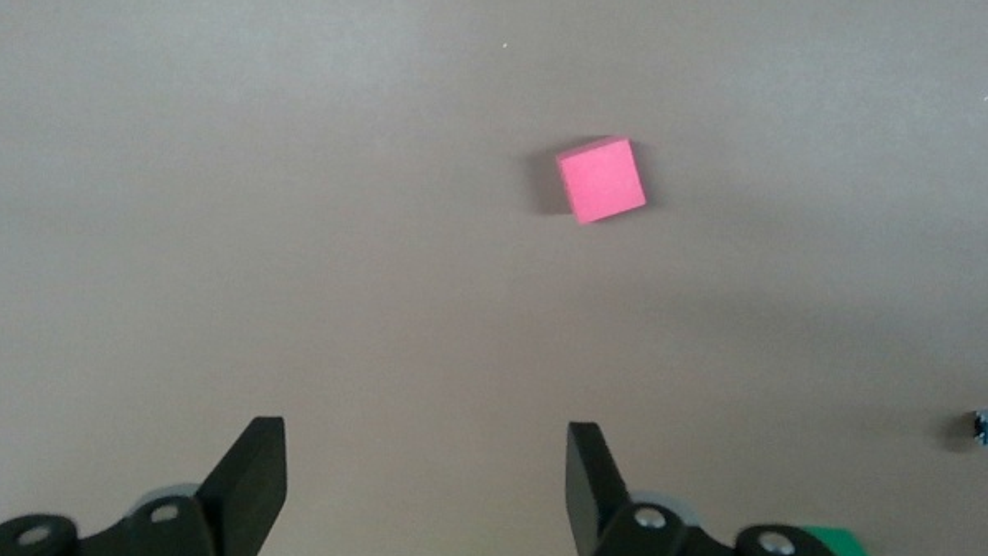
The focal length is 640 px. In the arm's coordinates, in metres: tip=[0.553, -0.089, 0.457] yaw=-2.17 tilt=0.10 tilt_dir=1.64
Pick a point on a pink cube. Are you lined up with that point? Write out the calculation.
Pink cube: at (601, 179)
Spot straight below the gripper: (490, 221)
Offset right in the picture ≈ 0.097 m
Offset up in the picture ≈ 0.044 m
Picture right, in the arm's axes = (cos(yaw), sin(yaw)) = (cos(-2.17), sin(-2.17)) = (-0.564, -0.826)
Picture up, in the arm's axes = (-sin(yaw), cos(yaw)) = (0.826, -0.564)
Move = offset right * picture right + offset up * picture up = 0.097 * (-0.564, -0.826) + 0.044 * (0.826, -0.564) = (-0.018, -0.105) m
New position = tip + move = (0.553, -0.089) + (-0.018, -0.105) = (0.535, -0.194) m
Distance to move = sqrt((-0.018)^2 + (-0.105)^2) = 0.107 m
Lined up (within 0.02 m)? 0.107 >= 0.02, so no
